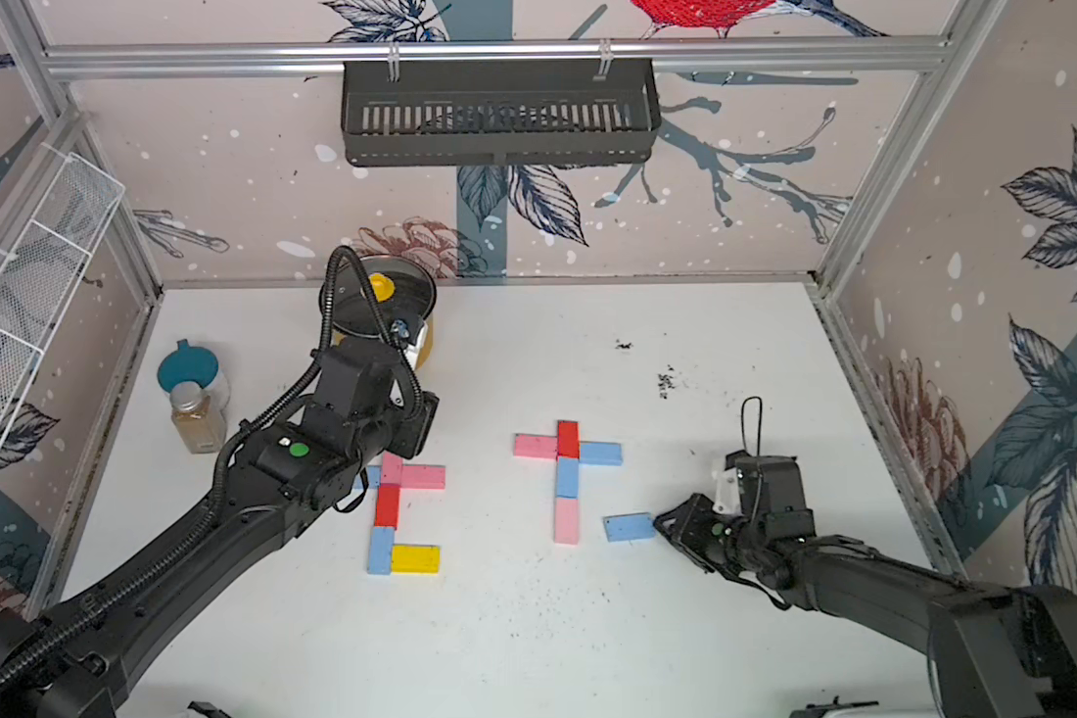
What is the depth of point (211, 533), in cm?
50.3
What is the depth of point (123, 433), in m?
1.05
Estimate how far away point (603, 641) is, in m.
0.85
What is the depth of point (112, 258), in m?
1.18
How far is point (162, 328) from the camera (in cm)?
119.2
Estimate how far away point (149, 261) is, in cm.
123.5
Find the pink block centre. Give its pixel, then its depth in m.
(414, 474), 0.980 m
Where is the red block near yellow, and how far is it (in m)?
(568, 442), 1.019 m
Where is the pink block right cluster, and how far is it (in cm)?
(525, 445), 101.5 cm
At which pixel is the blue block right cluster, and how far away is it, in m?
(611, 454), 1.000 m
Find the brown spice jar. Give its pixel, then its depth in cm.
(199, 412), 96.3 cm
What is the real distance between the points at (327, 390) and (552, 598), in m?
0.45
